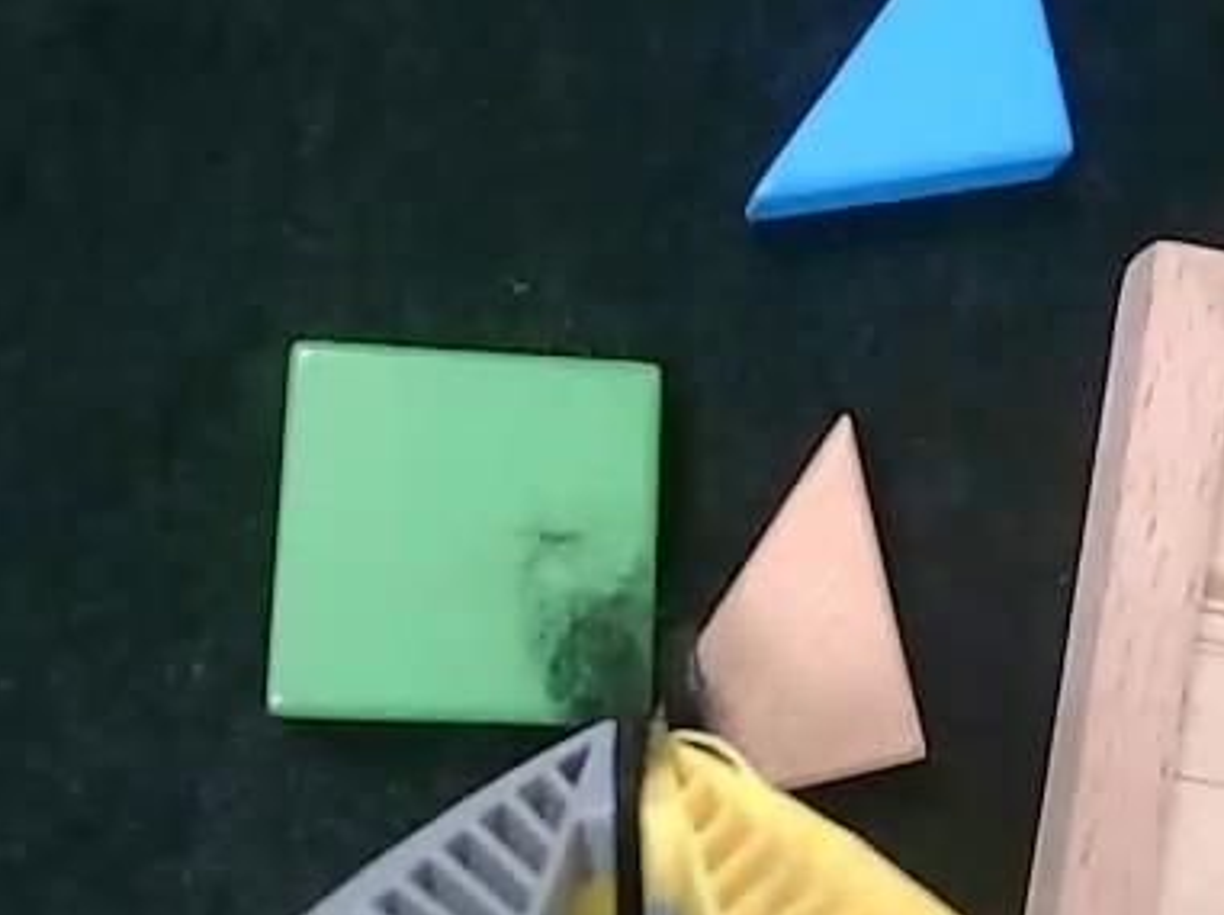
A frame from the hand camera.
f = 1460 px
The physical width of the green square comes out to 3.4 cm.
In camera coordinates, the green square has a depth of 13.6 cm.
